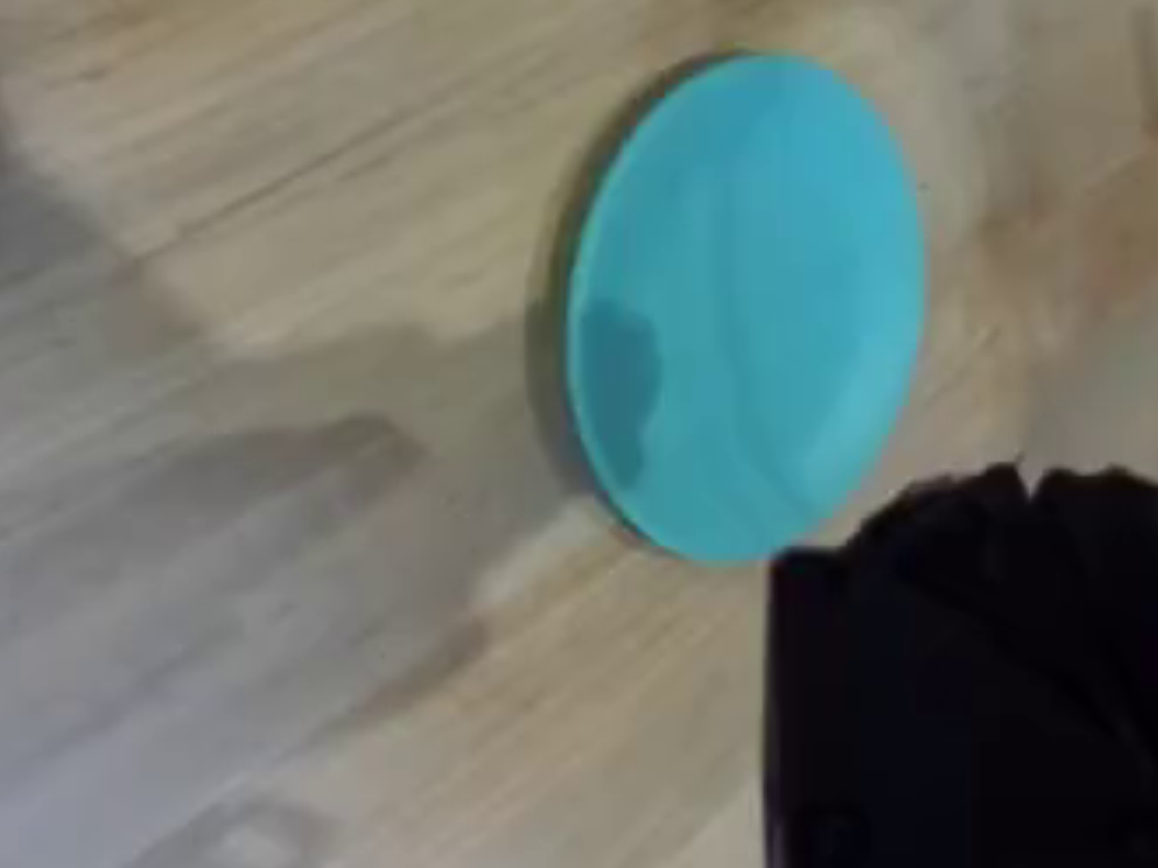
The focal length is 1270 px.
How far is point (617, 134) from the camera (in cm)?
26.0
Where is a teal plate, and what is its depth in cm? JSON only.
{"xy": [743, 316], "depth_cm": 28.8}
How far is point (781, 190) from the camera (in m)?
0.288
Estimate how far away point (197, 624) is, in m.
0.214
